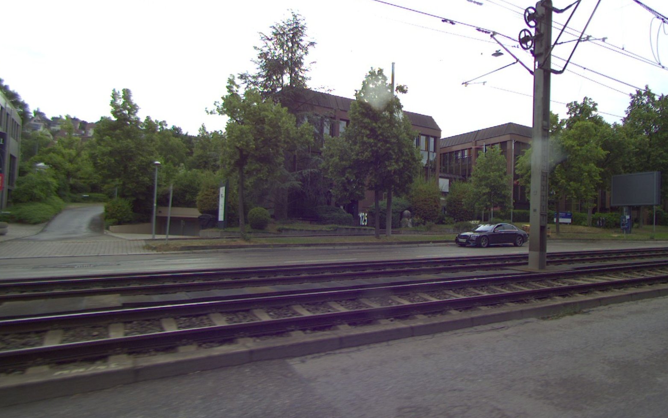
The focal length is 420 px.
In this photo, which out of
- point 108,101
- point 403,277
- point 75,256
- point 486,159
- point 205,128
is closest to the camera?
point 403,277

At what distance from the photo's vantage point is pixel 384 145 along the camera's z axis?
79.8 feet

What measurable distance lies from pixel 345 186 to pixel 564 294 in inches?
730

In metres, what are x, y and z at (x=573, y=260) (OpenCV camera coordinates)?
(7.83, 1.60, 13.50)

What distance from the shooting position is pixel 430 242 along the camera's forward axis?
26.4 metres

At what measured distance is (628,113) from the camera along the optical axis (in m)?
44.9

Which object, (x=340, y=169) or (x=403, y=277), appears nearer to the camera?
(x=403, y=277)

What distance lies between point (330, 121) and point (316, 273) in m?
29.9

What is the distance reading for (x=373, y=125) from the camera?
24.2m

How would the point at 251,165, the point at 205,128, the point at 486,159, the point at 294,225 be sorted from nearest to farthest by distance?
the point at 251,165, the point at 294,225, the point at 486,159, the point at 205,128

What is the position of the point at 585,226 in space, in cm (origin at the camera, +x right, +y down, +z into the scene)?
(2458, 165, 4042)

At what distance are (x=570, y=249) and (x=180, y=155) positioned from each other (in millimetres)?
53698

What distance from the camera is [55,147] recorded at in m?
47.0

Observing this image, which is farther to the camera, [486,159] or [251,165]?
[486,159]

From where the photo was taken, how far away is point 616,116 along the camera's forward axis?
154 feet

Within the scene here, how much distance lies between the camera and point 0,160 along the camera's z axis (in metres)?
23.5

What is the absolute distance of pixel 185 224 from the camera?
3953cm

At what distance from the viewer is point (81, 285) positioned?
8.55 meters

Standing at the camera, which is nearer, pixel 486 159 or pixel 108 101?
pixel 486 159

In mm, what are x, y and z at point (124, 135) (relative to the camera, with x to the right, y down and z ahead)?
(-16272, -5481, 33147)

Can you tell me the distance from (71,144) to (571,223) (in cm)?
5674

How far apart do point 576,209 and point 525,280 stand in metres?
45.5

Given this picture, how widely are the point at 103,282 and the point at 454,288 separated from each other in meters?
7.16
